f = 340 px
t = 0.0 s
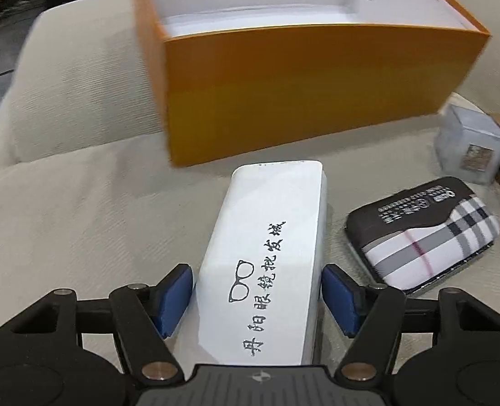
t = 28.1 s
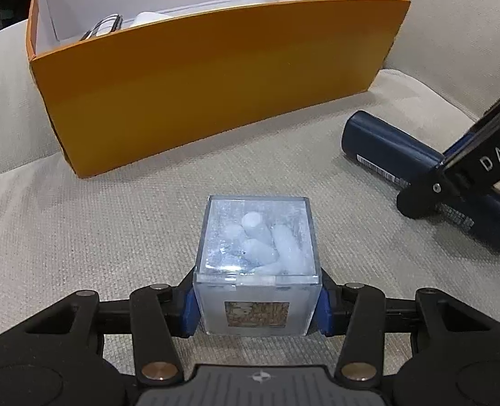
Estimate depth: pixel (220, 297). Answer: about 110 mm
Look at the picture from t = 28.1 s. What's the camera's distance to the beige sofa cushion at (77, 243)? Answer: about 177 mm
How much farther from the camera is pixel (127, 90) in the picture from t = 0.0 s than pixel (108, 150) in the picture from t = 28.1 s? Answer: 82 mm
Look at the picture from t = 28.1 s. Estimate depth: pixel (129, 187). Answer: about 212 mm
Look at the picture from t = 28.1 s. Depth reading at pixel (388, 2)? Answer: about 218 mm
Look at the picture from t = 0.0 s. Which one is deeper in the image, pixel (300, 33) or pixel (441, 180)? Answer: pixel (441, 180)
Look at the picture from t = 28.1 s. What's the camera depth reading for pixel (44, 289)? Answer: about 153 mm
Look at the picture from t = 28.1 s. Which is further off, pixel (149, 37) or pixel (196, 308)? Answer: pixel (149, 37)
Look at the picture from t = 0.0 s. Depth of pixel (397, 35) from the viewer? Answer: about 189 mm
